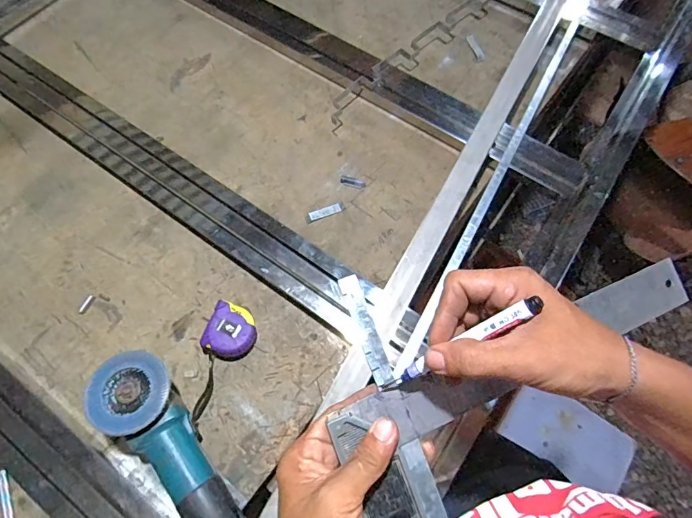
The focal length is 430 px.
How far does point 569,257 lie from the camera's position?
0.629 m

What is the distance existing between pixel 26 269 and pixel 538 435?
1.333 metres

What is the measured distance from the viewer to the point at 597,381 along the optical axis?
10.55 inches

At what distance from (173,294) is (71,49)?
22.70 inches

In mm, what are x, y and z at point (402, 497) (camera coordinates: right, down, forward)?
(41, 174, 328)

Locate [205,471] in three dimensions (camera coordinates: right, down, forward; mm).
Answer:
(-172, 259, 550)

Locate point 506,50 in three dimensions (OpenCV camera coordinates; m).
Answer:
(0.320, -0.416, 0.841)

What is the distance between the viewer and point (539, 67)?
32.04 inches

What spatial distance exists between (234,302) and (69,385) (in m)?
0.252

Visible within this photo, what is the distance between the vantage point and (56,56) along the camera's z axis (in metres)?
0.850

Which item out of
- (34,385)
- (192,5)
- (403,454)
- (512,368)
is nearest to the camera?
(512,368)

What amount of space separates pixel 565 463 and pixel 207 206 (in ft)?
4.026

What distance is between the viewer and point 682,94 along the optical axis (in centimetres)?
168.9

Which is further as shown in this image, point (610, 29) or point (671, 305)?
point (610, 29)

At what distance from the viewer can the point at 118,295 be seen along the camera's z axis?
2.251 ft

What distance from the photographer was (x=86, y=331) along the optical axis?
0.668 m

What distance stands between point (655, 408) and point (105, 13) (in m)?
1.127

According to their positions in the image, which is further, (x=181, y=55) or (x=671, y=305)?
(x=181, y=55)

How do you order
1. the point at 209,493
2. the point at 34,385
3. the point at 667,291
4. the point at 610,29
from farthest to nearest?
the point at 610,29, the point at 34,385, the point at 209,493, the point at 667,291

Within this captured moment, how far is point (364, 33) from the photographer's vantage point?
2.848 feet

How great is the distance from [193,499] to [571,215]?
659 mm

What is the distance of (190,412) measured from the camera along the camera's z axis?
618 millimetres

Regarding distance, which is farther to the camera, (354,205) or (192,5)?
(192,5)
